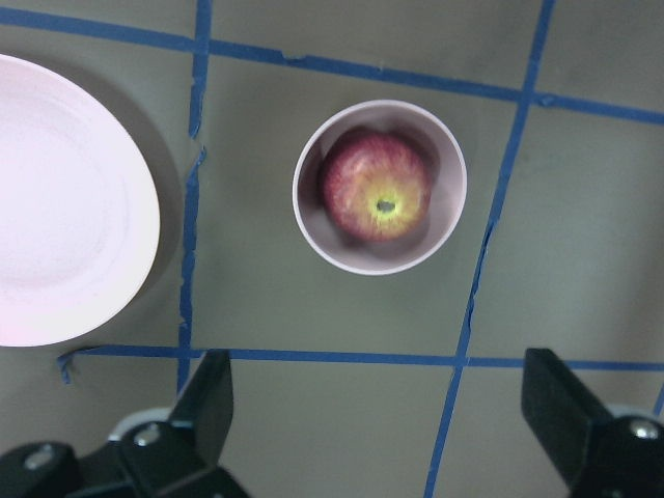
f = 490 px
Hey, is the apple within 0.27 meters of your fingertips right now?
yes
